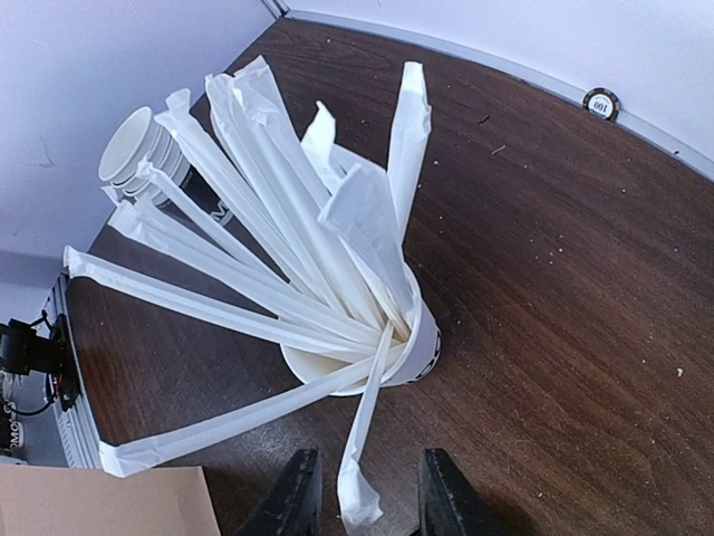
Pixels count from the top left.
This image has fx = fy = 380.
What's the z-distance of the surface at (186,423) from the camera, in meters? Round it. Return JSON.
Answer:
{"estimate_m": 0.36}
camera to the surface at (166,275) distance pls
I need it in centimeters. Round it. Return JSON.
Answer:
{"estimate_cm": 46}
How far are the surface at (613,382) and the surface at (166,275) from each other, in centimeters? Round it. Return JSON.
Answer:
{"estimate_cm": 51}
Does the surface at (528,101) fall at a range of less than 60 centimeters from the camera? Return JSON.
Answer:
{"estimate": true}
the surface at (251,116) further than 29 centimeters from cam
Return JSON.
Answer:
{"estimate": false}
